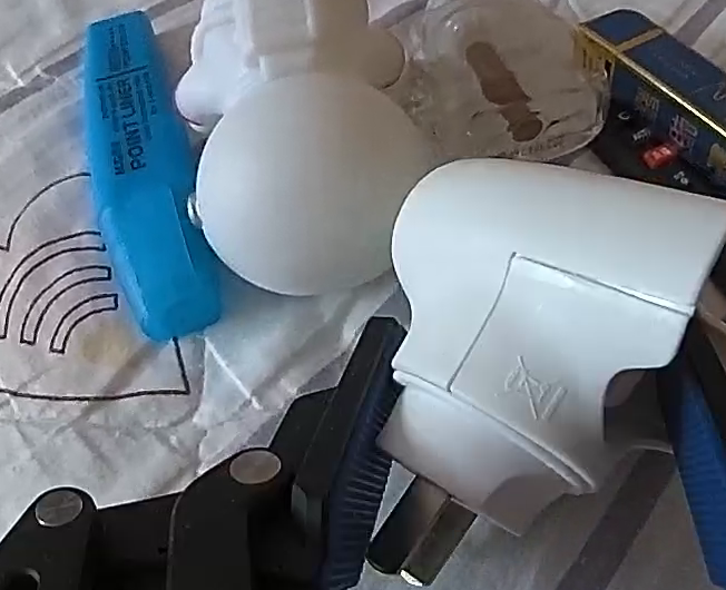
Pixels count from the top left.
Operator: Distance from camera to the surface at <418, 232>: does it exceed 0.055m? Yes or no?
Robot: Yes.
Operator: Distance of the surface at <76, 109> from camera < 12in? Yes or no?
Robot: Yes.
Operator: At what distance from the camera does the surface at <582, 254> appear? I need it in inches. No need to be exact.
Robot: Its depth is about 4in.
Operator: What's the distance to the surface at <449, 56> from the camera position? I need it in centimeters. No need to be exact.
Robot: Around 16cm.
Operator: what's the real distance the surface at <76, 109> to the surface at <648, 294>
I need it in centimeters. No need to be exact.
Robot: 15cm or so.
